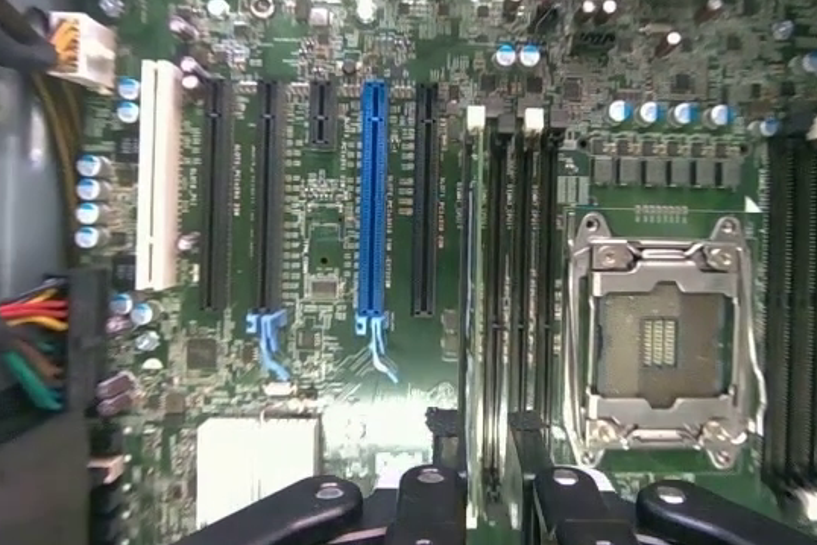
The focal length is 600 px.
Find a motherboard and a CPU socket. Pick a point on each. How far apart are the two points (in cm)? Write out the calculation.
Motherboard: at (492, 196), depth: about 24.1 cm
CPU socket: at (661, 371), depth: about 24.1 cm
Offset across the image: about 9.8 cm
Depth offset = 24.1 - 24.1 = 0.0 cm
Total distance = sqrt(offset across the image^2 + depth offset^2) = sqrt(9.8^2 + 0.0^2) = 9.8 cm
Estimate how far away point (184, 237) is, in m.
0.23
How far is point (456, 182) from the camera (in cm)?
24.2
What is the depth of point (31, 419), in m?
0.20
